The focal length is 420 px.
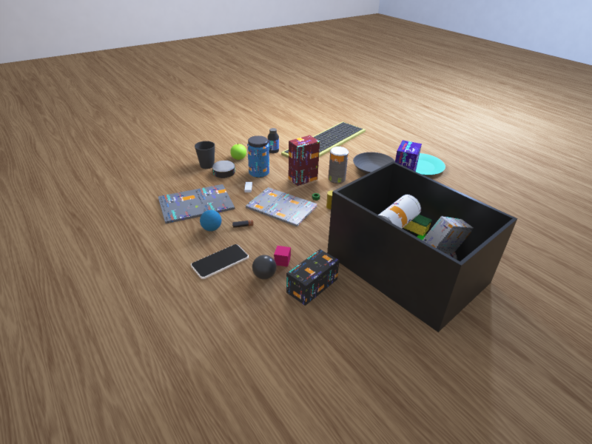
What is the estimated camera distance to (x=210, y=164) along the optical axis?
5.330ft

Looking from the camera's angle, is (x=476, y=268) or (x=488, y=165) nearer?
(x=476, y=268)

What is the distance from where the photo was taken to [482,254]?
959 millimetres

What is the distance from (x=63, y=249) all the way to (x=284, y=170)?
31.75 inches

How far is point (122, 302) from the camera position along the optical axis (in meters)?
1.073

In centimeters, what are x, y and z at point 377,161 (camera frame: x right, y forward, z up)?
(32.7, 168.6, 24.3)

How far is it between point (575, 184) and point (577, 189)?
0.109ft

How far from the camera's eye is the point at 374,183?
4.007 ft

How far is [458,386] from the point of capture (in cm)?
90.1

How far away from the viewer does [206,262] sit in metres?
1.189

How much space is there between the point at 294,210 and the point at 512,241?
2.282ft

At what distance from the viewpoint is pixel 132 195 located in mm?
1470

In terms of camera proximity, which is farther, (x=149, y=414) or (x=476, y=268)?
(x=476, y=268)

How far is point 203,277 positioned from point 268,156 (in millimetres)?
592

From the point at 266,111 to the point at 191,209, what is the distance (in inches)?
35.56

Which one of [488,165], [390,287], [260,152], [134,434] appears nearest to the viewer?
[134,434]

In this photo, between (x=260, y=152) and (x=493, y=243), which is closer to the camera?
(x=493, y=243)

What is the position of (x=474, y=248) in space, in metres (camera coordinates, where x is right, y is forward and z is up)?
(0.489, 1.144, -0.072)

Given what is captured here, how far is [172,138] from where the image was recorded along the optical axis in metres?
1.839

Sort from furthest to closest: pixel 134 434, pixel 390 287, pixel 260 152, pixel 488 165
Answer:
1. pixel 488 165
2. pixel 260 152
3. pixel 390 287
4. pixel 134 434

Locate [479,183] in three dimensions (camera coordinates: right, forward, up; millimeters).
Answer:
(695, 1587, 147)

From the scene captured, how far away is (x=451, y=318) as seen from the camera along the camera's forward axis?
1044 mm

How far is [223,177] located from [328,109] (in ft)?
2.757
